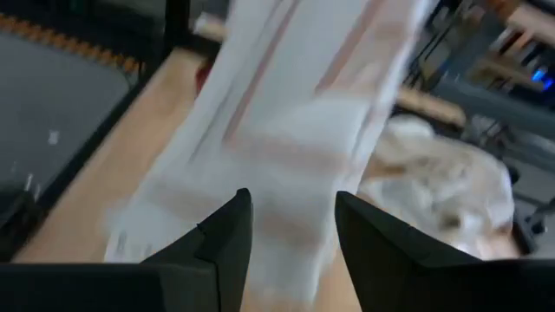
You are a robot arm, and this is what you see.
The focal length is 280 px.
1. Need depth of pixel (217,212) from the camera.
84 millimetres
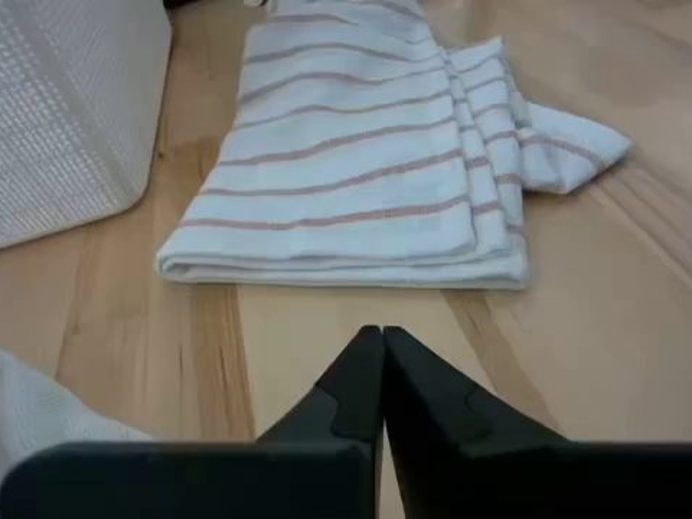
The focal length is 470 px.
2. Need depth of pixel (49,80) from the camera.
232 millimetres
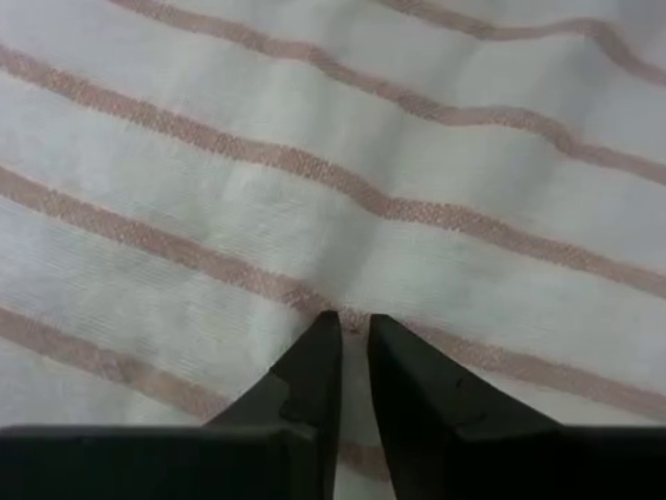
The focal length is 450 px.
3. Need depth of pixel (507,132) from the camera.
124 millimetres
